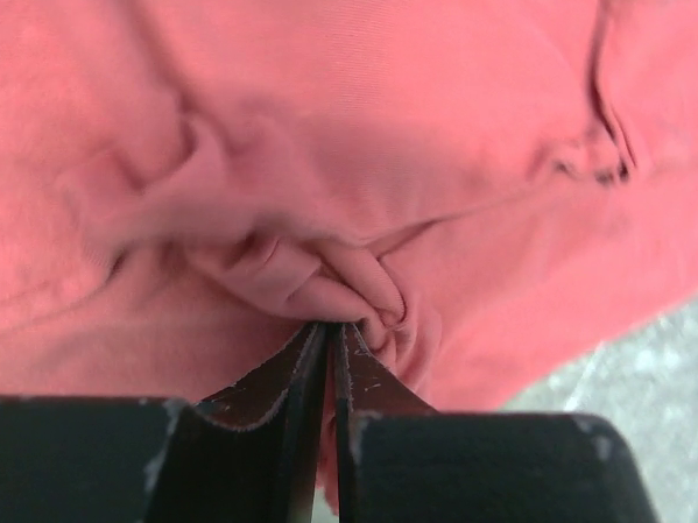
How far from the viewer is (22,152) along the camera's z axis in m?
0.103

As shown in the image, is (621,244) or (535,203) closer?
(535,203)

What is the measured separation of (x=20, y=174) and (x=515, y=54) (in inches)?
6.00

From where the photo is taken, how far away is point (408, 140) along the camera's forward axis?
0.144 metres

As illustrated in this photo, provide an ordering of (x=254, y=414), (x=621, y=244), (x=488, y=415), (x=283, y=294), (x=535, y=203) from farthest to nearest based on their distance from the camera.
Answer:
1. (x=621, y=244)
2. (x=535, y=203)
3. (x=283, y=294)
4. (x=254, y=414)
5. (x=488, y=415)

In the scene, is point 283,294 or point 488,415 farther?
point 283,294

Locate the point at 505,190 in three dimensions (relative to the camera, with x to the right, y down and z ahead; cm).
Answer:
(5.6, -2.5, 16.4)

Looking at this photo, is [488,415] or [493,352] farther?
[493,352]

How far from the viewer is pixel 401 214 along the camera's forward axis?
0.146 meters

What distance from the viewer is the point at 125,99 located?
10.9 cm

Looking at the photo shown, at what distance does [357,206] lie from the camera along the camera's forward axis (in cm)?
13.9

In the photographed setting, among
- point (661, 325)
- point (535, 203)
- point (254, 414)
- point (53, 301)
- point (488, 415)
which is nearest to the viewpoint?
point (488, 415)

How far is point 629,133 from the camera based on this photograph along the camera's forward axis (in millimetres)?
185

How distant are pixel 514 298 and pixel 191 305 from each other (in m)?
0.124

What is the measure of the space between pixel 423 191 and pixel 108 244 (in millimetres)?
93

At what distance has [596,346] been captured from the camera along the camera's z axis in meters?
0.219

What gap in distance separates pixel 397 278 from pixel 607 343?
15.0 cm

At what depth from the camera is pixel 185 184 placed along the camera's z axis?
0.114m

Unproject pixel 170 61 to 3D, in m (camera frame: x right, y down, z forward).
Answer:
(-0.044, -0.049, 0.112)

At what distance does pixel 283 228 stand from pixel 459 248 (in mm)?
69

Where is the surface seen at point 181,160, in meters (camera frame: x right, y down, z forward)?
(-0.043, -0.026, 0.116)

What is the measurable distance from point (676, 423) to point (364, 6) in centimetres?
33.8

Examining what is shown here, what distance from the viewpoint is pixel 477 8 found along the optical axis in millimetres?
146
